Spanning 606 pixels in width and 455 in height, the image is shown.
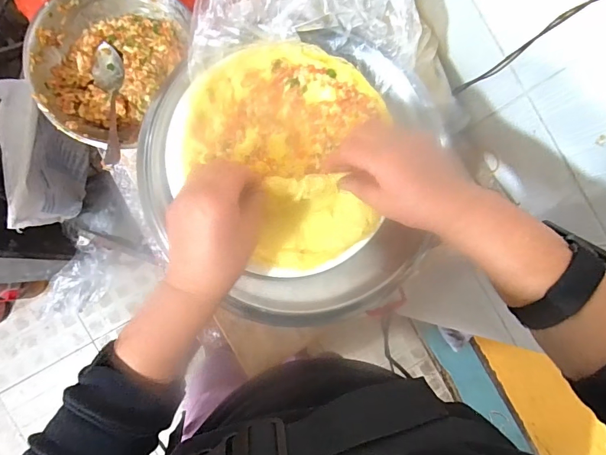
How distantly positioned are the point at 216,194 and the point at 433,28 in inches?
16.28

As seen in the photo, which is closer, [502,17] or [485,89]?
[502,17]

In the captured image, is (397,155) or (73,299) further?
(73,299)

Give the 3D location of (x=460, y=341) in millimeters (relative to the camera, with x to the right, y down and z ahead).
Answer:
(522, 378, 1310)

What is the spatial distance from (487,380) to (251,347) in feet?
3.675

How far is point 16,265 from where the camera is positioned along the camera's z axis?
105.1cm

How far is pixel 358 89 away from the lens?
1.362ft

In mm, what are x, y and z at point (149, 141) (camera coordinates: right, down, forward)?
(-153, -85, 390)

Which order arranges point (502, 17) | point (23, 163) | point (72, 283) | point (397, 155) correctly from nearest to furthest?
1. point (397, 155)
2. point (502, 17)
3. point (23, 163)
4. point (72, 283)

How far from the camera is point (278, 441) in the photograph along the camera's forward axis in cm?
23.0

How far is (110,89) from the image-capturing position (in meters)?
0.476

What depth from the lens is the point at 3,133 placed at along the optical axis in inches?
23.09

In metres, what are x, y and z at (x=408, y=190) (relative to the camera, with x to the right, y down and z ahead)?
(0.088, -0.030, 0.336)

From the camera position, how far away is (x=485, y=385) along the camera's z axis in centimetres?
131.1

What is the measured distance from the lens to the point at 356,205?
0.412m

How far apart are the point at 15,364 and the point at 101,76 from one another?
108.8 centimetres

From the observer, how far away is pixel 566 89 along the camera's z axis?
1.395 ft

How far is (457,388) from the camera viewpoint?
1.298m

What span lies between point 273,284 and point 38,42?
0.365 meters

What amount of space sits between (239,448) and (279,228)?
0.717 ft

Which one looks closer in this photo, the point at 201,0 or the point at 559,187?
the point at 201,0

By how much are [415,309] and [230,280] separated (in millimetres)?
862

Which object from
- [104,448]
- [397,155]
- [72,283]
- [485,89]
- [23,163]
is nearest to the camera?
[104,448]
